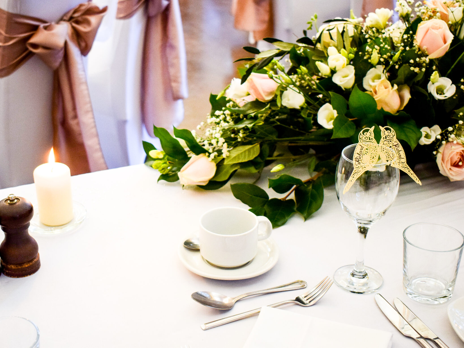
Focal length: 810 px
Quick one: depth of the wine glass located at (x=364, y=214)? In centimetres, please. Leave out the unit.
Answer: 108.6
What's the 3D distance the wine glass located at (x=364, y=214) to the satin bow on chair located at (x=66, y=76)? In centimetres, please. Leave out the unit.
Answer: 110.2
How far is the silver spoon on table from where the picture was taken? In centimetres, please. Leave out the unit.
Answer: 108.1
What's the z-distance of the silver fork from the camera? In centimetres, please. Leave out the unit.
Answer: 108.8
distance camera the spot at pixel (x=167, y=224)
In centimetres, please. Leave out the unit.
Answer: 127.2
